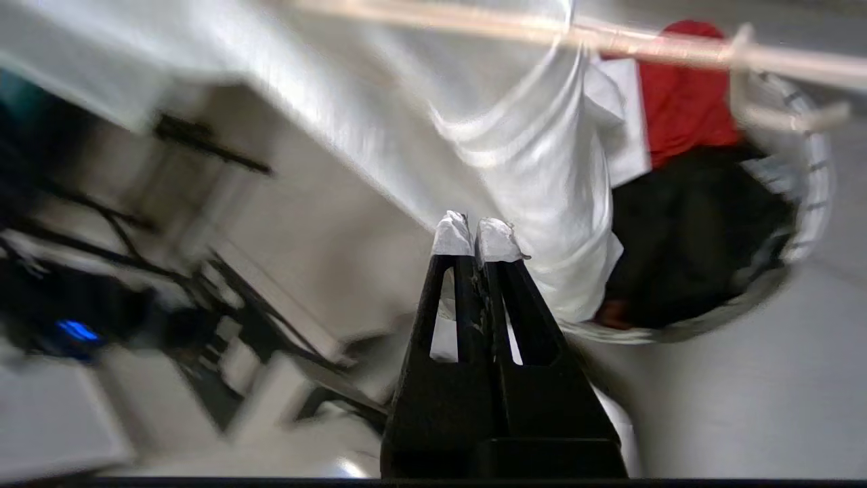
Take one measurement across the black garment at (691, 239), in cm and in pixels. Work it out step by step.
Physical size: about 16.3 cm
Edge pixels: (654, 171), (725, 300)
Size in pixels = sqrt((725 - 654)^2 + (300 - 171)^2) = 147 px
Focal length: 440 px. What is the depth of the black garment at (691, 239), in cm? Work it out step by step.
Depth = focal length * physical size / size in pixels = 440 * 16.3 / 147 = 48.8 cm
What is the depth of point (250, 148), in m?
1.364
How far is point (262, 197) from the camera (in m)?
1.286
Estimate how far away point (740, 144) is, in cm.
52.8
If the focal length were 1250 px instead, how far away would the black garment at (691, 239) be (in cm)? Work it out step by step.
Depth = focal length * physical size / size in pixels = 1250 * 16.3 / 147 = 138.6 cm
